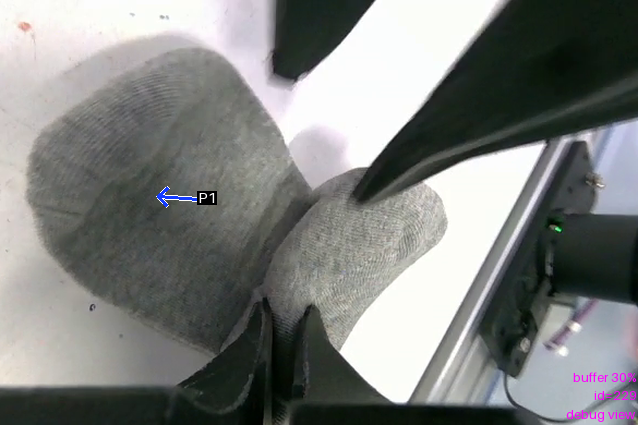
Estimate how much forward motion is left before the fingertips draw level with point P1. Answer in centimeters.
1.6 centimetres.
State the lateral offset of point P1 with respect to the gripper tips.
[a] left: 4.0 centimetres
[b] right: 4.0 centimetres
[a] left: 4.0 centimetres
